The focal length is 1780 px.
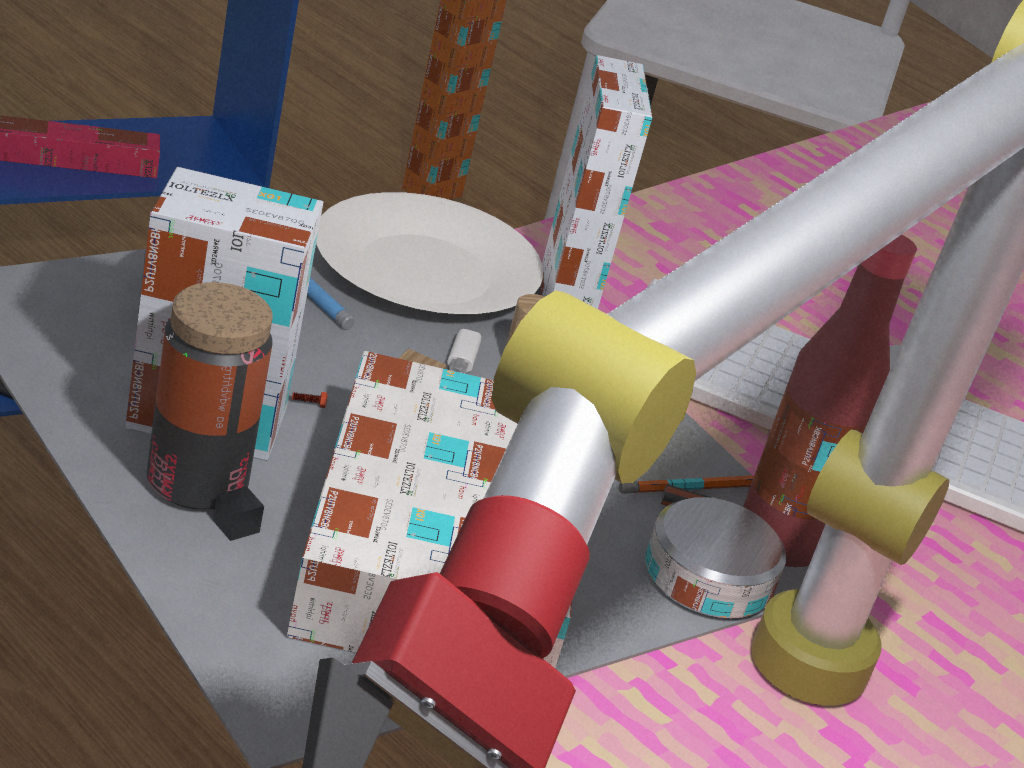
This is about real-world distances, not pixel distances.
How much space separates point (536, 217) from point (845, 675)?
203.7 cm

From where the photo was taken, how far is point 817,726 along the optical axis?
1052mm

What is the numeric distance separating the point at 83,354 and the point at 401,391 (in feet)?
0.748

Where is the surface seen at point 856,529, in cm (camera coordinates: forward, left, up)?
(100.7, -19.4, -8.2)

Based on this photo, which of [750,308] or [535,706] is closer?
[535,706]

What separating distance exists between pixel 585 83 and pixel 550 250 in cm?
122.7

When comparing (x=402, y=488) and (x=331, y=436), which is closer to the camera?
(x=402, y=488)

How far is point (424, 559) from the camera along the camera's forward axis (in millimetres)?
1000

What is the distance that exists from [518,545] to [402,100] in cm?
272.6

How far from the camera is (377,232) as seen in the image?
1.407 m

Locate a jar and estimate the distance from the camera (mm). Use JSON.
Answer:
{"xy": [209, 393], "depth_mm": 1035}

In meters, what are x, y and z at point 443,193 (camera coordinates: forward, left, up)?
(2.986, 0.115, 0.319)

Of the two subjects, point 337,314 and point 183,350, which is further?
point 337,314

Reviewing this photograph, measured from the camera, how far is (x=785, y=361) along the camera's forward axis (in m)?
1.356

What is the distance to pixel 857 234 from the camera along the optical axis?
2.537 ft

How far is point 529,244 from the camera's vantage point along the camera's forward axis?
55.72 inches

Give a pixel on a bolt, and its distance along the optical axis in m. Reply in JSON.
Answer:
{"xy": [311, 398], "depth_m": 1.202}

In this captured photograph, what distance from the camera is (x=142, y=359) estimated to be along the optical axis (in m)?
1.111

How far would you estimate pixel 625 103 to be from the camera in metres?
1.256
